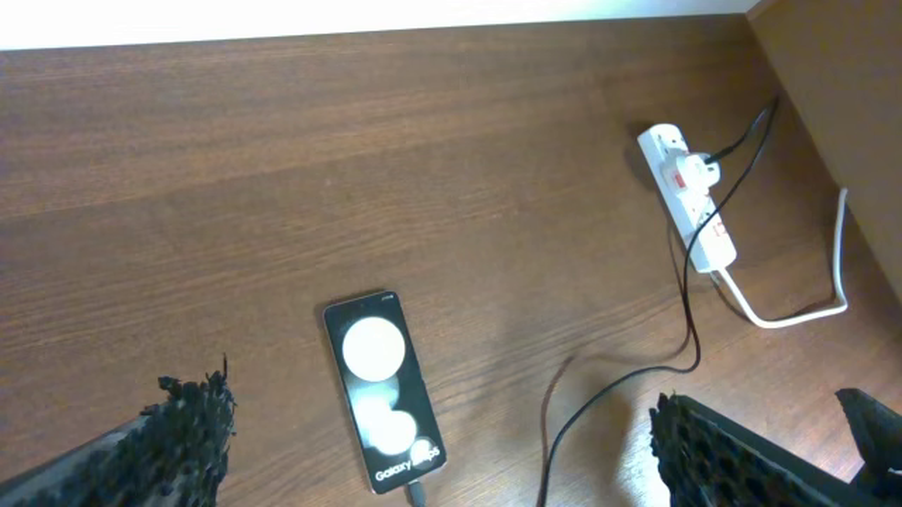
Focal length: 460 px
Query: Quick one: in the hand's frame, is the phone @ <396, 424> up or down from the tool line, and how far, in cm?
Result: Down: 23.9 cm
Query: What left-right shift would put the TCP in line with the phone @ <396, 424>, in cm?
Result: Left: 4.8 cm
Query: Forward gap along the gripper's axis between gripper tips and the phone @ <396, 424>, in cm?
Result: 22.4 cm
